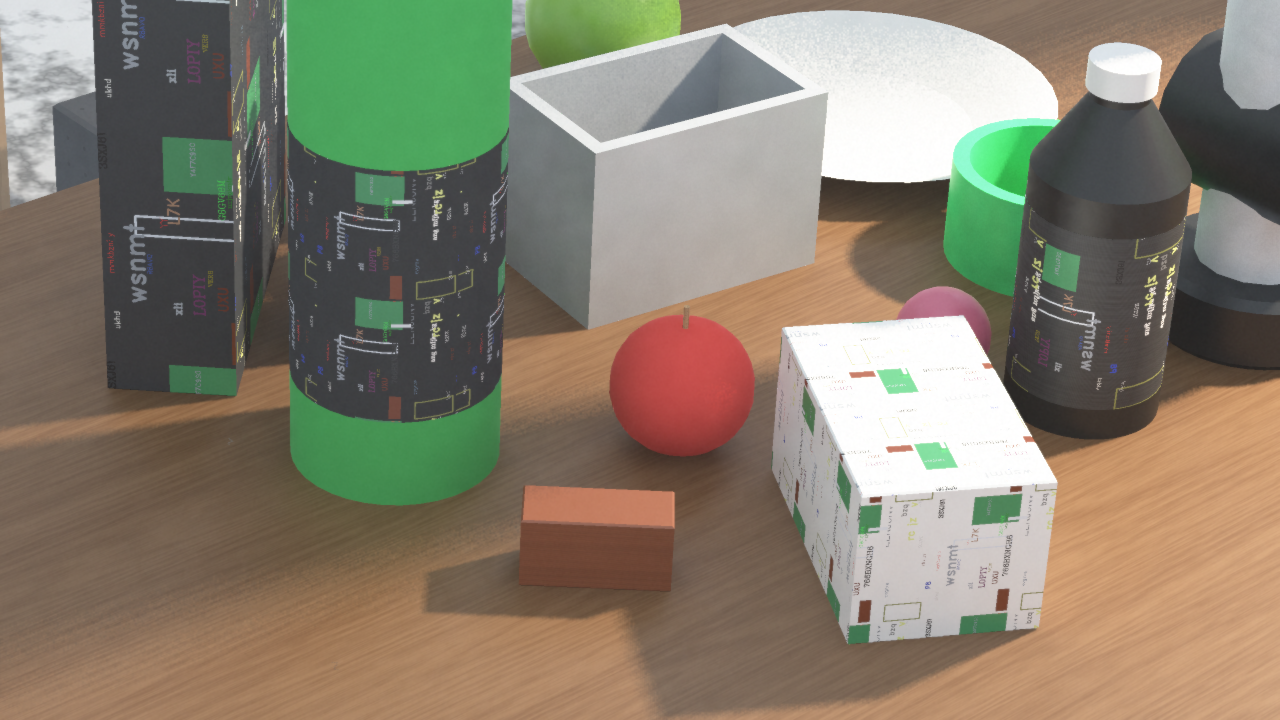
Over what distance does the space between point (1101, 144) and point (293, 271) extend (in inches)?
13.25

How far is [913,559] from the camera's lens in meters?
1.30

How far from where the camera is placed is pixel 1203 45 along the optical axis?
1499mm

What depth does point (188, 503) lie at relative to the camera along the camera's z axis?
1.38 metres

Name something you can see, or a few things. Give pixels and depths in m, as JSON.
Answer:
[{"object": "bottle", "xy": [1099, 257], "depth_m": 1.412}, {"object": "box", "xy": [911, 479], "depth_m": 1.296}]

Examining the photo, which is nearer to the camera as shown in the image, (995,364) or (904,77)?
(995,364)

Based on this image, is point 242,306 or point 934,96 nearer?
point 242,306

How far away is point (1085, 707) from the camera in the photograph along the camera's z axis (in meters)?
1.29

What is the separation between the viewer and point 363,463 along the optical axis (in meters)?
1.38

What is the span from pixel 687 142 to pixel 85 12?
2.37 metres

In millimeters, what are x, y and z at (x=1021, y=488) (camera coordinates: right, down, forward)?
(146, 49, 1298)

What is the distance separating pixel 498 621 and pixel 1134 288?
310 millimetres

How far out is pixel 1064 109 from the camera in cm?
172.9

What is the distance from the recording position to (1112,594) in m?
1.36

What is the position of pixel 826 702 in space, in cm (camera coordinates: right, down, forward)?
(7.1, 13.0, 128.8)

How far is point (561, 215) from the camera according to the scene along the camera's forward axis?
1.51 meters

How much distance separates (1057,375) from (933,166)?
23.6cm

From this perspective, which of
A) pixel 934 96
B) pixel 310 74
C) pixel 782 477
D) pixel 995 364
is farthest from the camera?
pixel 934 96
